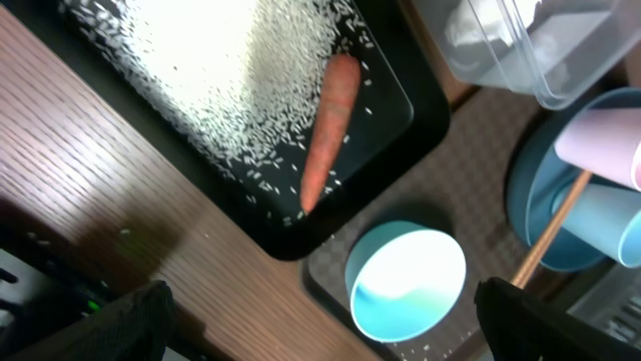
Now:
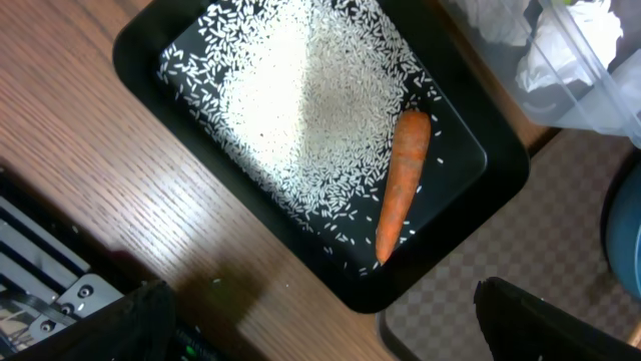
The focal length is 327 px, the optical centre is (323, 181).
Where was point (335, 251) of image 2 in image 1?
[258, 200]
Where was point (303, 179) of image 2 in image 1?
[224, 122]
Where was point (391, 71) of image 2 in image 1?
[322, 9]
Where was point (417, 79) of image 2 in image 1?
[349, 22]
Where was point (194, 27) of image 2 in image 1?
out of view
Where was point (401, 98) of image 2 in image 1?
[332, 41]
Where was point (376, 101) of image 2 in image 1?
[305, 41]
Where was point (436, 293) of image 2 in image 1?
[358, 240]
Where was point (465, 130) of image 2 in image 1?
[394, 82]
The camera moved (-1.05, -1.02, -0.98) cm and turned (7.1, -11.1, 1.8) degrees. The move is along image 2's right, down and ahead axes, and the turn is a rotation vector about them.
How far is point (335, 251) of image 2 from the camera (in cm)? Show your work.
Match in image 1: (258, 200)
Lens distortion: small
Corrected for the turn = (258, 200) rotated by (-7.1, 11.1, -1.8) degrees = (323, 242)
Parallax in x = 323 − 335 = -12 px
Pixels from centre = 323 − 323 = 0 px
Depth = (focal length × move right − pixels from centre × move ahead) ÷ parallax = (327 × (-1.05) − 0 × (-0.98)) ÷ (-12) = (-343.35 − 0) ÷ (-12) = -343.35 ÷ (-12) = 28.6 cm
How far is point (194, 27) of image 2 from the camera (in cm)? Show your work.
Match in image 1: out of view, so can't triangulate
Depth ≈ 23.8 cm
